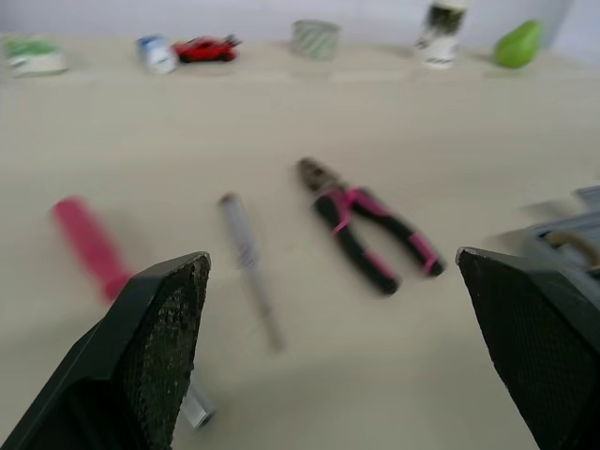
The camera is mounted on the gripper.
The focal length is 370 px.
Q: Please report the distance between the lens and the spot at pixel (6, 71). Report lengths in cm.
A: Approximately 45.0 centimetres.
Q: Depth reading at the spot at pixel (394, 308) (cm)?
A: Approximately 21.5 centimetres.
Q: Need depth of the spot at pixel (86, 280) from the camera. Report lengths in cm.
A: Approximately 20.7 centimetres.
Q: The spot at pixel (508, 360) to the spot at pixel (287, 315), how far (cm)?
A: Approximately 13.7 centimetres.
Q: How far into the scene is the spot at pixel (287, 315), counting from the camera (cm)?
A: Approximately 20.6 centimetres.
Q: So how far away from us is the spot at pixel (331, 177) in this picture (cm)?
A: Approximately 30.0 centimetres.
